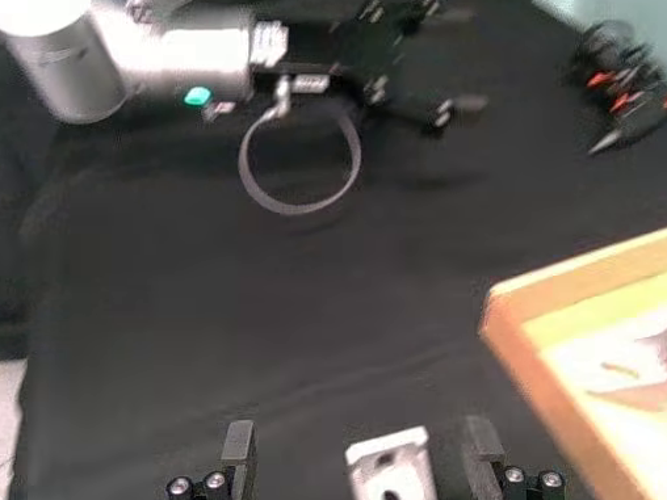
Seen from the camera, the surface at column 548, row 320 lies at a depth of 32.1 centimeters.
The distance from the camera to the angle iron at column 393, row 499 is 24.8 centimeters.
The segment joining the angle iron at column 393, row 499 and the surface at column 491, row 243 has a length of 19.5 centimeters.
